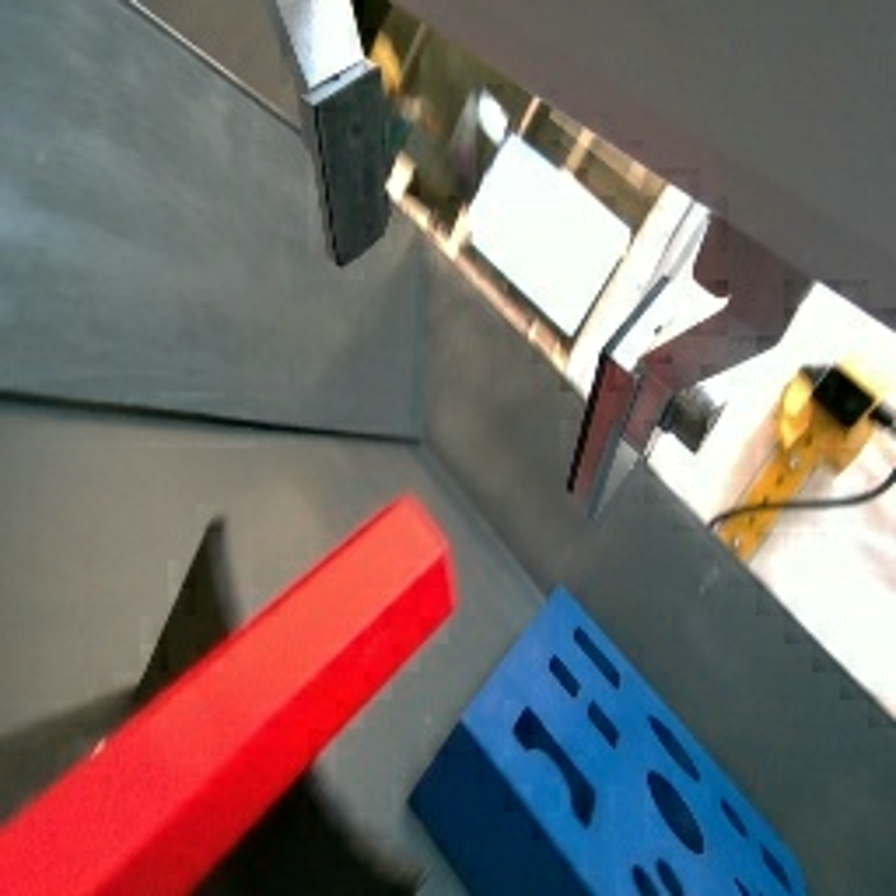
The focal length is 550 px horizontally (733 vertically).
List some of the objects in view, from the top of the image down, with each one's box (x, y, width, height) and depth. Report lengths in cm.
1. red rectangular block: [0, 497, 455, 399], 13.9 cm
2. blue block with holes: [410, 588, 395, 308], 30.3 cm

